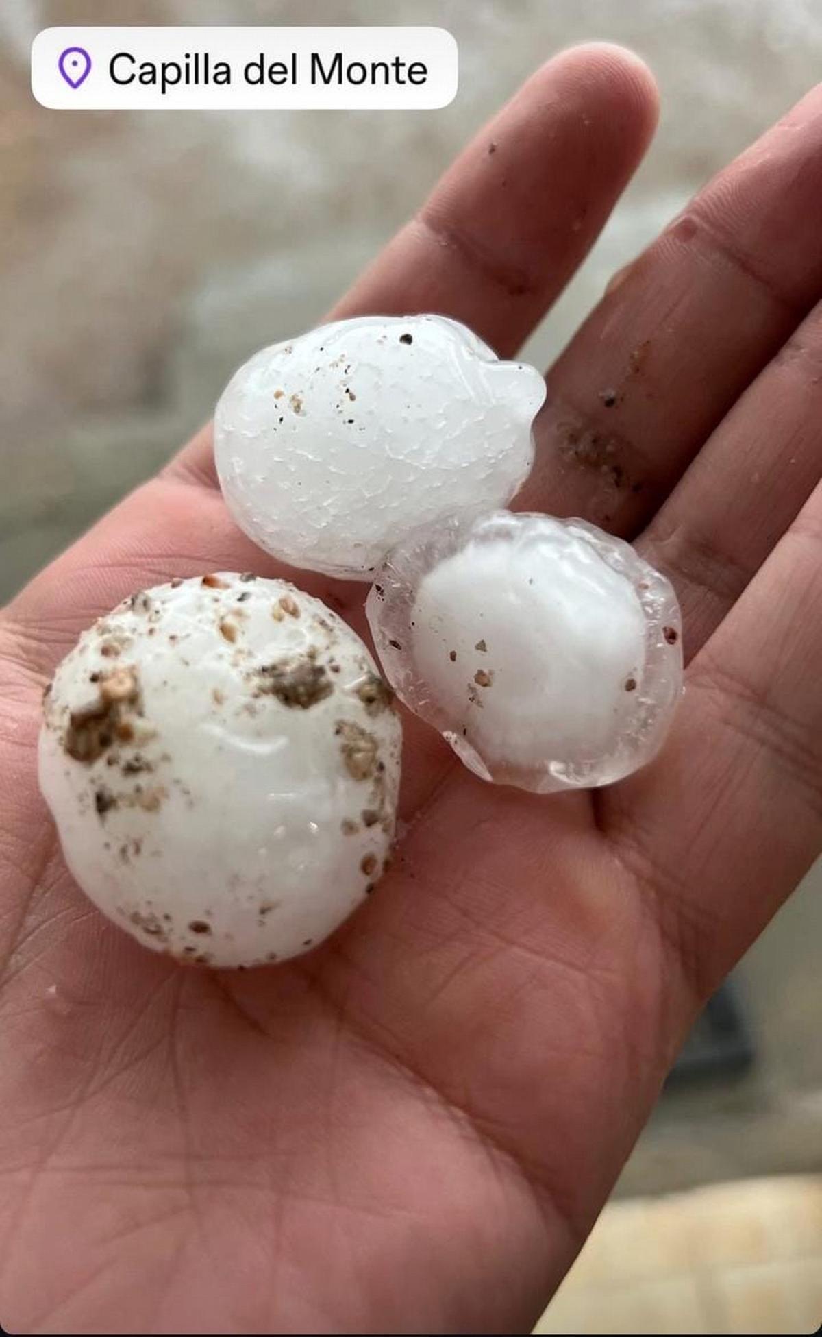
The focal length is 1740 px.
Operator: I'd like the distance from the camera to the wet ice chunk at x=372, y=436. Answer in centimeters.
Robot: Approx. 20.3 centimeters.
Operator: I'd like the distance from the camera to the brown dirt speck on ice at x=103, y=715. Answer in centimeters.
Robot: Approx. 17.9 centimeters.
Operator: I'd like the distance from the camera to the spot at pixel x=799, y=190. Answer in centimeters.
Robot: Approx. 22.5 centimeters.
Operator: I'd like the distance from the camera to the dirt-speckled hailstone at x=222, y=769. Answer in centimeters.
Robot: Approx. 17.8 centimeters.
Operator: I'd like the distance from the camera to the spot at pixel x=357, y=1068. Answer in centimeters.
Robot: Approx. 18.7 centimeters.
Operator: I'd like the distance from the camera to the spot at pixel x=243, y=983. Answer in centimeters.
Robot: Approx. 19.4 centimeters.
